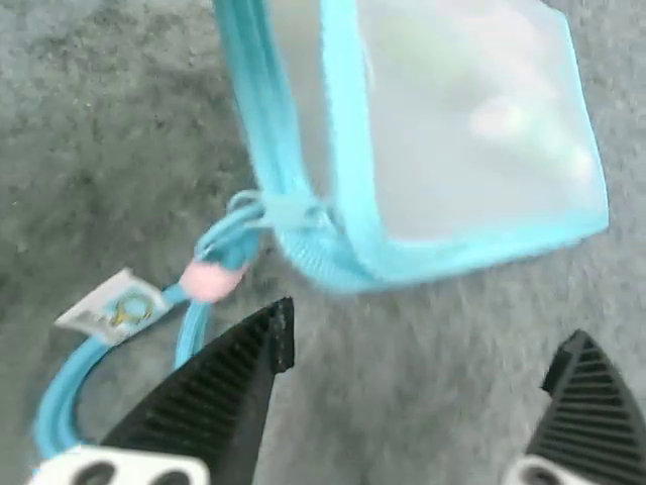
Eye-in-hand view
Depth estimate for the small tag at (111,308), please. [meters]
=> 0.179 meters.
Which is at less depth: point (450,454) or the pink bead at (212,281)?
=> The pink bead at (212,281).
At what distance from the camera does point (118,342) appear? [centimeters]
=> 18.0 centimeters.
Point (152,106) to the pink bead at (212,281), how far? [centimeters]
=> 8.1 centimeters.
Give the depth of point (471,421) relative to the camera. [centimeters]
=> 23.6 centimeters.
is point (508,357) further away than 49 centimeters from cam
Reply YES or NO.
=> NO.
